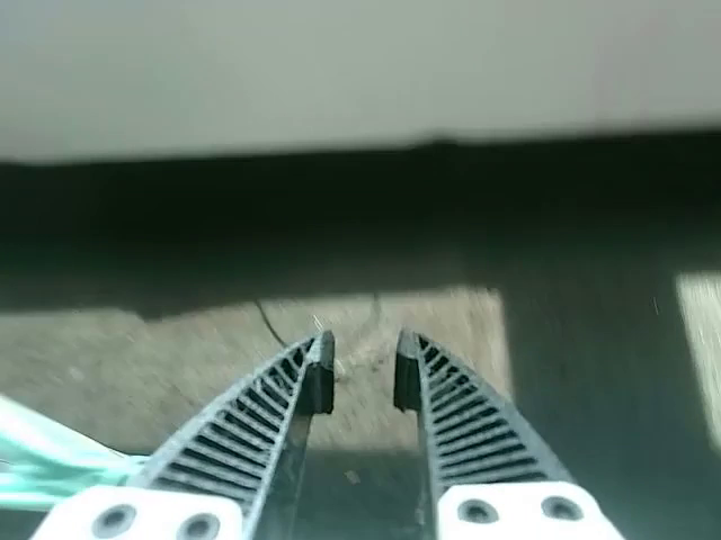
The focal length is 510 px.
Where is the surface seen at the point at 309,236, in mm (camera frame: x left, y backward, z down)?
(40, -453, -22)

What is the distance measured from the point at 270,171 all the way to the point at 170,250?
120 millimetres

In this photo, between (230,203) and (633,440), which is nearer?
(633,440)

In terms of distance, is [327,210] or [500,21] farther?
[327,210]

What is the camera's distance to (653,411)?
1.177ft

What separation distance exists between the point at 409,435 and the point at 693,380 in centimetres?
20.7

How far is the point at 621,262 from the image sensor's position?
422mm

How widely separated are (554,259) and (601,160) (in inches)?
4.72

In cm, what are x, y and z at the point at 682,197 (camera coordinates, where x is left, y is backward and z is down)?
(-28.6, -44.8, -5.6)

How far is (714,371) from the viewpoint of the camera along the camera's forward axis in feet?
1.21

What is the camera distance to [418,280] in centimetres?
42.6

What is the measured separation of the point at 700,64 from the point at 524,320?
0.21m

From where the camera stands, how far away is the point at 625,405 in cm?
36.3

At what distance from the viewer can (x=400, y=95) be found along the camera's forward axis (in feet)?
1.31

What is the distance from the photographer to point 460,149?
1.520 ft

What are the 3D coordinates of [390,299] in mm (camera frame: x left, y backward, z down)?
(-29, -418, 31)

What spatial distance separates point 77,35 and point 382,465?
1.217ft

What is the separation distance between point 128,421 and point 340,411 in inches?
6.26

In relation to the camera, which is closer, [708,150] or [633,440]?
[633,440]

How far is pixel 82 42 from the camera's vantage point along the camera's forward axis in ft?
1.21

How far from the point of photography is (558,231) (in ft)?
1.45
